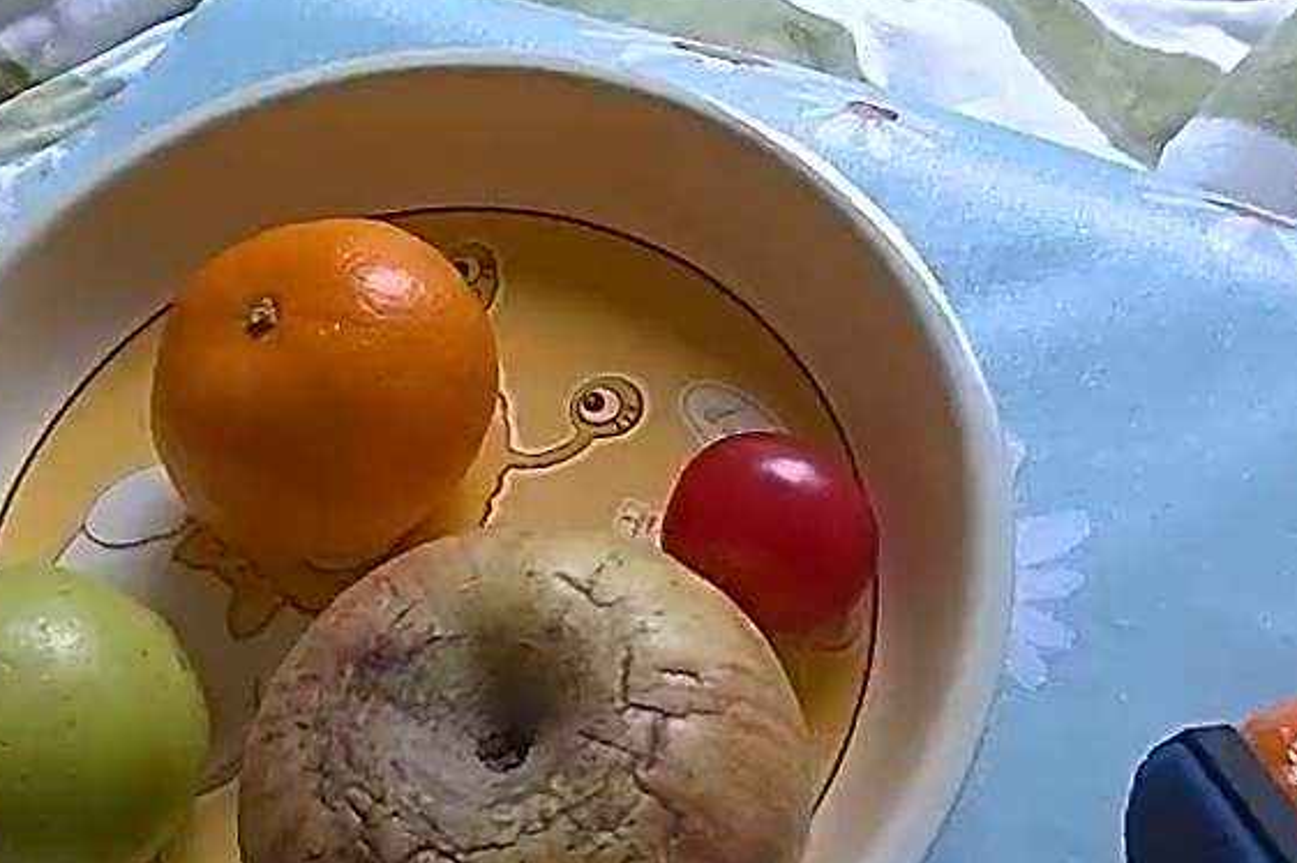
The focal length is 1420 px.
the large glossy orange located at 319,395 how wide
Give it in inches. 2.2 in
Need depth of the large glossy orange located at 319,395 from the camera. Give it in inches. 8.5 in
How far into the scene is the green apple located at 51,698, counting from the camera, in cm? 18.9 cm
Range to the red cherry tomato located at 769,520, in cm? 21.0 cm
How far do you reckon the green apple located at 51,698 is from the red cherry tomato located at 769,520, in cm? 10.8 cm
